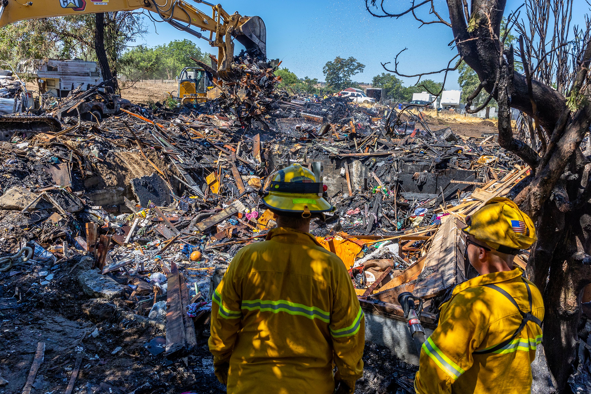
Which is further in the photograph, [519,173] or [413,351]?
[519,173]

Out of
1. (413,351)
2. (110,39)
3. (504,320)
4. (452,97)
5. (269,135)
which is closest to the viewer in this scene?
(504,320)

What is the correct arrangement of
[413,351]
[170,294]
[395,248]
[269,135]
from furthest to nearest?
[269,135] → [395,248] → [170,294] → [413,351]

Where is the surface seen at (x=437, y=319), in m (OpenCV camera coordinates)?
(1.41, 1.21, 3.33)

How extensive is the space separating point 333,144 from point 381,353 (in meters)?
10.2

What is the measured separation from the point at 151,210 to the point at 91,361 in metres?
6.14

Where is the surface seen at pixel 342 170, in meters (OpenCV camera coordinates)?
(1.62, -0.91, 11.51)

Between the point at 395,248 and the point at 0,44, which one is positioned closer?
the point at 395,248

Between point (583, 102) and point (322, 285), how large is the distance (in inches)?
82.9

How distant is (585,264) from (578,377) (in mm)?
1705

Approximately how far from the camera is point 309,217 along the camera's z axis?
1.66 metres

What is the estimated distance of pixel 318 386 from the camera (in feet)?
5.45

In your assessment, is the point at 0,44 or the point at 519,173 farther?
the point at 0,44

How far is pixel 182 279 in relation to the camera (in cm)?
494

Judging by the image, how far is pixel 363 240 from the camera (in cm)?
746

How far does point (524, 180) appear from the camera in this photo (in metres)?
3.85

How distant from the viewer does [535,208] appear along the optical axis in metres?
2.77

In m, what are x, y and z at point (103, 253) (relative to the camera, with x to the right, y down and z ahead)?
(-3.39, 0.99, 5.91)

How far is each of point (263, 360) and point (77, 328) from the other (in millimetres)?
3405

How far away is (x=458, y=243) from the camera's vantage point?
187 inches

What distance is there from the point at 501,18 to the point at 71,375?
184 inches

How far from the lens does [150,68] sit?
2051 centimetres

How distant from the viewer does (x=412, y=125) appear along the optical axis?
1970cm
